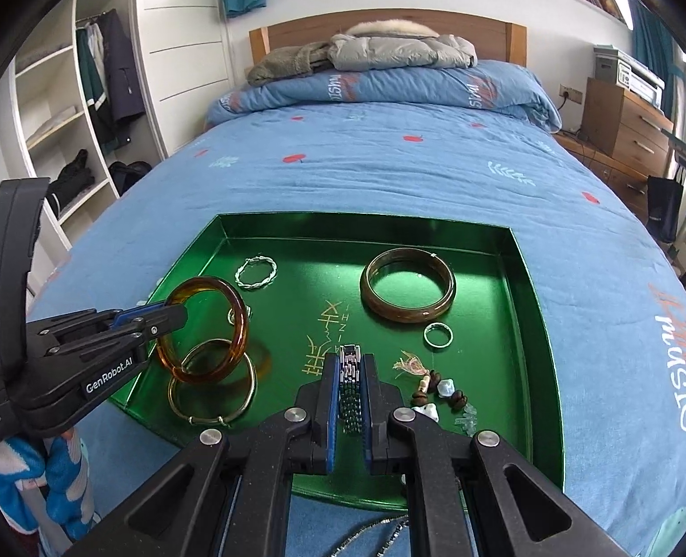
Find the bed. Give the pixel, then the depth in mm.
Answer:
(387,164), 412 mm

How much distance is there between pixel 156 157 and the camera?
1.120m

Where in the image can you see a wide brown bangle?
[407,291]

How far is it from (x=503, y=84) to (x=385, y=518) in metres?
1.252

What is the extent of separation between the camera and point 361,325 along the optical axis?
0.643 feet

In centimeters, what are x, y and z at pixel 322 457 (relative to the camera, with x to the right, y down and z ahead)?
(-0.5, 4.7, 6.0)

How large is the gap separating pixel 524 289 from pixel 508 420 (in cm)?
9.8

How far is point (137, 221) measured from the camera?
1.304 feet

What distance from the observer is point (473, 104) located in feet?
2.687

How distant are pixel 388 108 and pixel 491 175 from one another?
1.855 ft

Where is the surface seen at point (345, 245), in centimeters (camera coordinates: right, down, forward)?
(0.2, -3.1, 26.0)

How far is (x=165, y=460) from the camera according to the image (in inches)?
5.02

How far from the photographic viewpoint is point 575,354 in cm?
15.3

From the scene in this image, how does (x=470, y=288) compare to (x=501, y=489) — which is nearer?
(x=501, y=489)

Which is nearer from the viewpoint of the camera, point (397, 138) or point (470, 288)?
point (470, 288)

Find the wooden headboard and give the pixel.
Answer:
[514,35]

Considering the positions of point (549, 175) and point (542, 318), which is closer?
point (542, 318)

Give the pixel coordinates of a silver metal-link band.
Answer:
[350, 386]

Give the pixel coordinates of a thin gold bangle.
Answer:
(212, 386)

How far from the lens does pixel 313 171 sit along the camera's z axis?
408 mm

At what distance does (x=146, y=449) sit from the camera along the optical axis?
0.434 ft

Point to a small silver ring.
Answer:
(437, 334)

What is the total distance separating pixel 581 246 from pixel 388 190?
0.269 meters
